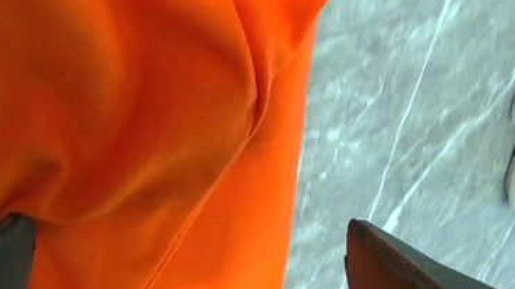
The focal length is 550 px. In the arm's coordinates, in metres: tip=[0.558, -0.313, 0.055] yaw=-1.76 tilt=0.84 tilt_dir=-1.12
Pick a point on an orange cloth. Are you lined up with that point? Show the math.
Orange cloth: pixel (45, 21)
Going straight down, the gripper lands at: (162, 213)
Gap right in the image: about -0.026 m
Gap up in the image: about 0.056 m
Image right, in the arm's axes = (cos(yaw), sin(yaw)) = (cos(-1.76), sin(-1.76)) = (-0.188, -0.982)
Image up, in the arm's axes = (-sin(yaw), cos(yaw)) = (0.982, -0.188)
Move = gap right * image right + gap up * image up = -0.026 * (-0.188, -0.982) + 0.056 * (0.982, -0.188) = (0.060, 0.015) m
Goal = tip + move = (0.558, -0.313) + (0.060, 0.015) = (0.618, -0.298) m
Length of the move = sqrt(0.060^2 + 0.015^2) = 0.062 m
Lined up (within 0.02 m)? 0.062 >= 0.02, so no
